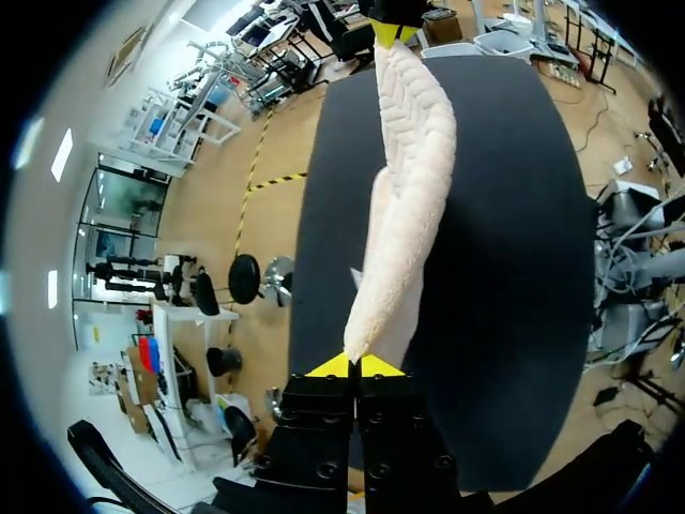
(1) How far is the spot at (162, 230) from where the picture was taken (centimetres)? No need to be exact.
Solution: Somewhere near 303 centimetres.
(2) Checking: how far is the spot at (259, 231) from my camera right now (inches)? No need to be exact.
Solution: Around 67 inches.
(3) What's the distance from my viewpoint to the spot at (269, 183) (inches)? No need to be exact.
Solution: That's 68 inches.
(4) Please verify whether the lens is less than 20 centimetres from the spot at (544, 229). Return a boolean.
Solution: False
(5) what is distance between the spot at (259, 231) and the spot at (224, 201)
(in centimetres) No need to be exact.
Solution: 78 centimetres or so.
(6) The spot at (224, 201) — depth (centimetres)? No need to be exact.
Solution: I'd estimate 203 centimetres.
